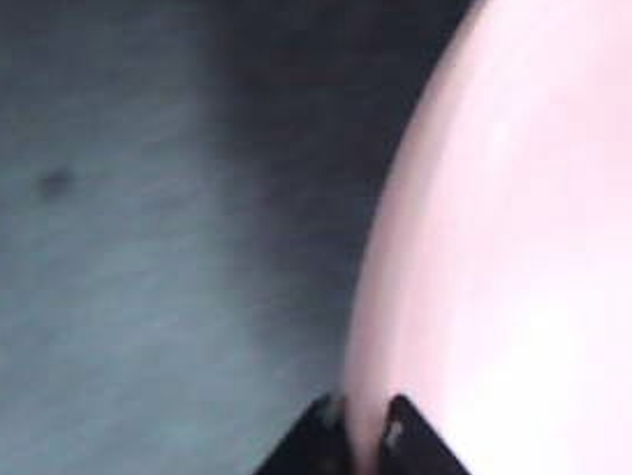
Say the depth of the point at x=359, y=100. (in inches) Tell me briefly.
The point at x=359, y=100 lies at roughly 8.8 inches from the camera.
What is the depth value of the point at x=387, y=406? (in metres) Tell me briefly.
From the viewpoint of this photo, the point at x=387, y=406 is 0.119 metres away.
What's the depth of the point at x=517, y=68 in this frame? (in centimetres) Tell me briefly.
From where the picture was taken, the point at x=517, y=68 is about 15.3 centimetres away.
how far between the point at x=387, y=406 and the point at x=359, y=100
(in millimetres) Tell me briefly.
The straight-line distance between the point at x=387, y=406 and the point at x=359, y=100 is 116 millimetres.
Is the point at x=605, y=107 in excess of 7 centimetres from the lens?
Yes
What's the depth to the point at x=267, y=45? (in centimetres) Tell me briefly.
The distance between the lens and the point at x=267, y=45 is 21.5 centimetres.
